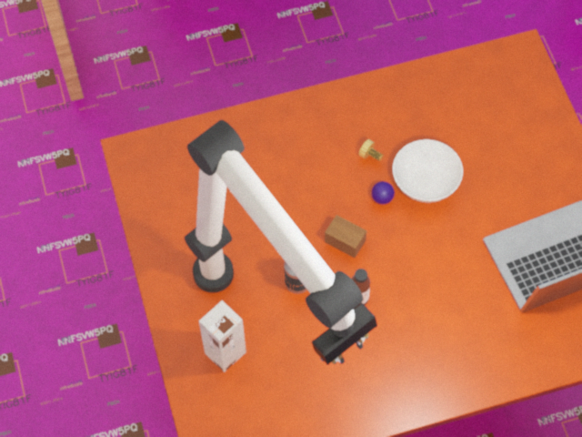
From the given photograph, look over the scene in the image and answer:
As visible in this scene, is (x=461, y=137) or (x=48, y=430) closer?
(x=461, y=137)

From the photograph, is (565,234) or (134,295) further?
(134,295)

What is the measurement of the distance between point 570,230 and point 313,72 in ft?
4.36

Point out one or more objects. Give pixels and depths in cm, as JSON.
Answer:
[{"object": "bolt", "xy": [370, 150], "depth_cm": 317.1}, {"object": "ball", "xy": [383, 192], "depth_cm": 309.1}]

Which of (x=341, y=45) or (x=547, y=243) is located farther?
(x=341, y=45)

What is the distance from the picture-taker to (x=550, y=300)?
9.838ft

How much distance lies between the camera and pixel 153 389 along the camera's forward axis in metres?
3.66

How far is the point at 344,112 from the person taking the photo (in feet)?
10.70

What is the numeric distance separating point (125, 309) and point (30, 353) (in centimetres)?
30.2

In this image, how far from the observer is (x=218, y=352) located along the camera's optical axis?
9.347 ft

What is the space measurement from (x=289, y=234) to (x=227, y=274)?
67.0 cm

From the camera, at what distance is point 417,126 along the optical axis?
324.0cm

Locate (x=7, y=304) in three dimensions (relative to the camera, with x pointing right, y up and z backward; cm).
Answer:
(-84.1, -25.5, -379.0)

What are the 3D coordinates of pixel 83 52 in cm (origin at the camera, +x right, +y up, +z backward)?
(-68.4, 54.6, -420.3)

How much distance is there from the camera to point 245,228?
3110 mm

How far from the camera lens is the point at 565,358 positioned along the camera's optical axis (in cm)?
294.8

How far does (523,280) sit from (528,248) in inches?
3.49

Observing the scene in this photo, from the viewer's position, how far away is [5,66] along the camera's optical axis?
418.2 cm
